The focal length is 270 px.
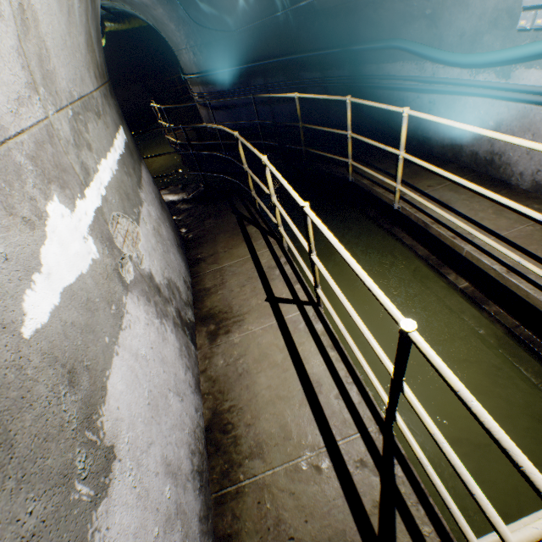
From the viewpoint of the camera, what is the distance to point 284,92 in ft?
22.5

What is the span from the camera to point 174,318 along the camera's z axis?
2520mm

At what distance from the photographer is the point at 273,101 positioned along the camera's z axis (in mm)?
7152

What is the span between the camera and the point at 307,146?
640 centimetres

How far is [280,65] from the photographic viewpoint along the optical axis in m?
6.44

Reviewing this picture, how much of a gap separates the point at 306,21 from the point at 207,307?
6.00m

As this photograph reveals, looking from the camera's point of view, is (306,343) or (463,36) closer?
(306,343)

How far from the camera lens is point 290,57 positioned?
6.05m

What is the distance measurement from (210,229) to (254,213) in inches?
31.6

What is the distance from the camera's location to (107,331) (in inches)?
55.1

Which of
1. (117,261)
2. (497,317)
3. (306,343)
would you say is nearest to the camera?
(117,261)

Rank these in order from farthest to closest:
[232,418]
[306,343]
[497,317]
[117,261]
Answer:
1. [497,317]
2. [306,343]
3. [232,418]
4. [117,261]

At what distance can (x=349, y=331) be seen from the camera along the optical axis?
3766mm

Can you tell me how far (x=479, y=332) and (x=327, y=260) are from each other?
7.88 feet

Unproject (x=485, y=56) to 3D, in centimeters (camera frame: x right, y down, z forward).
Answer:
(261, -261, 329)

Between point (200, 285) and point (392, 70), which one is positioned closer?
point (200, 285)

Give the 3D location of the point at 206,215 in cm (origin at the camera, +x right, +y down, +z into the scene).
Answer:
(-120, -103, 503)

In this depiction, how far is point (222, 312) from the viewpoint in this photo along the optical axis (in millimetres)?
3205

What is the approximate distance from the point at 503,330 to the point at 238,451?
125 inches

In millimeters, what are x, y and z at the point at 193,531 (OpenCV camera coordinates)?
(-445, 1496, 1557)

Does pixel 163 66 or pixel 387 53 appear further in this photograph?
pixel 163 66

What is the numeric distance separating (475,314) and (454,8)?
394cm

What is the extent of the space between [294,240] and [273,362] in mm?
3309
